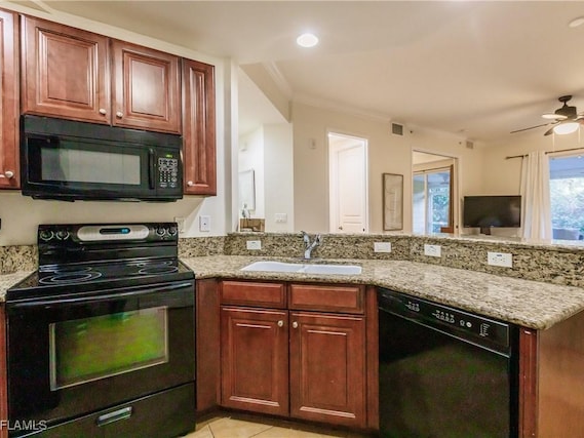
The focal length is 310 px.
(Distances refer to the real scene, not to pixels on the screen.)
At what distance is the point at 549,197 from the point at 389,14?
538 centimetres

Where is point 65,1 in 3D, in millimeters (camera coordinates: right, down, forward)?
(-1256, -1209, 1754)

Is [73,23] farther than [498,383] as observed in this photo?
Yes

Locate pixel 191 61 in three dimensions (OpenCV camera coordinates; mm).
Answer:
(-671, -1061, 2082)

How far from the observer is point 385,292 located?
1.50 m

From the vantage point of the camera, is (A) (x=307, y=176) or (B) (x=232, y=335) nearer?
(B) (x=232, y=335)

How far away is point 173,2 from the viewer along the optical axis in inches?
69.0

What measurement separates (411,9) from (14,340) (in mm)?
2553

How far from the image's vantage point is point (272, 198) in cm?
379

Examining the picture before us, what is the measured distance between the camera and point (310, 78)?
3287mm

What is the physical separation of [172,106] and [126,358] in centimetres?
149

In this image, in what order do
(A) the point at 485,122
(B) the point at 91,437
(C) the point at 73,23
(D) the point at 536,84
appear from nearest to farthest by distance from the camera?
(B) the point at 91,437 < (C) the point at 73,23 < (D) the point at 536,84 < (A) the point at 485,122

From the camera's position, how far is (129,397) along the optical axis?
154 cm

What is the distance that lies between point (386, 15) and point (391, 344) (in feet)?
6.07

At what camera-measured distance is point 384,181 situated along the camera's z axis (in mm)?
4545

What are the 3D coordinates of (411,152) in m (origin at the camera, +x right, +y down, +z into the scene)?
(1.96, -1.09, 4.93)

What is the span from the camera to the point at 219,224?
2.40m

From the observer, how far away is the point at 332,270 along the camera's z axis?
2.03m

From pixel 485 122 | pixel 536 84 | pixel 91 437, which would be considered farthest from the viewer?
pixel 485 122

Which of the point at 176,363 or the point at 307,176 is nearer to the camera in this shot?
the point at 176,363

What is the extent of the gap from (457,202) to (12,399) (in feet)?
21.0

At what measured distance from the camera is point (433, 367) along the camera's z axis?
1.26 meters

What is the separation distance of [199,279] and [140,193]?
24.7 inches
